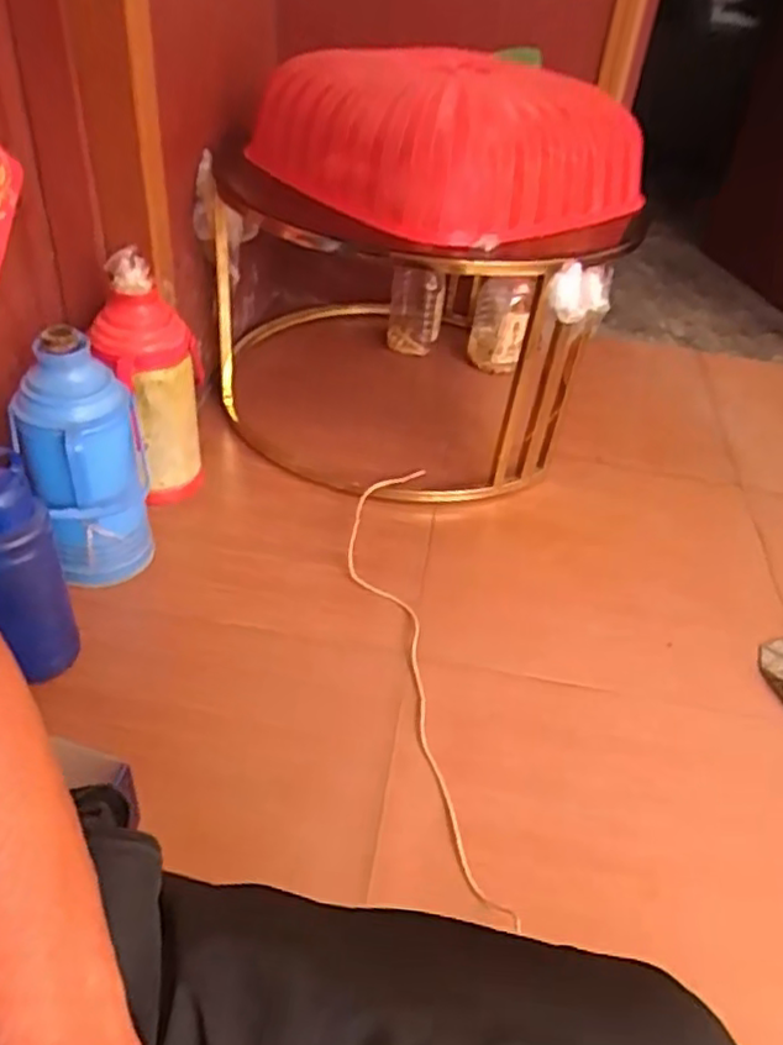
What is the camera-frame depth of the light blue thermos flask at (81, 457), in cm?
106.6
